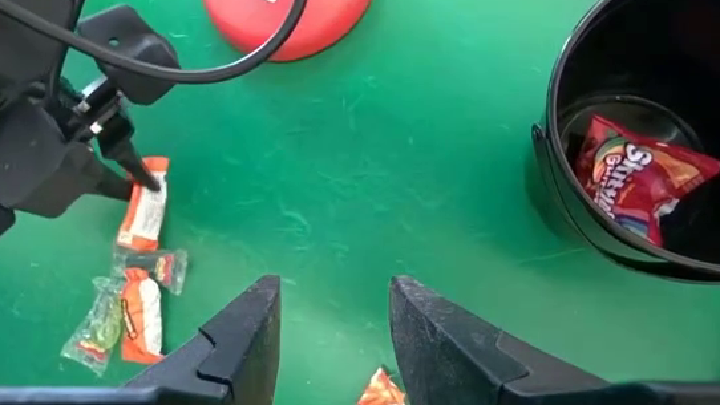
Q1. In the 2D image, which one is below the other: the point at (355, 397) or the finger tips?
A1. The point at (355, 397)

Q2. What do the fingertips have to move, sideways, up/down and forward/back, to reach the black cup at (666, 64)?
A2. Right 0.210 m, up 0.057 m, forward 0.185 m

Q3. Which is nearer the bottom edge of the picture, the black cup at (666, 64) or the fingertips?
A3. The fingertips

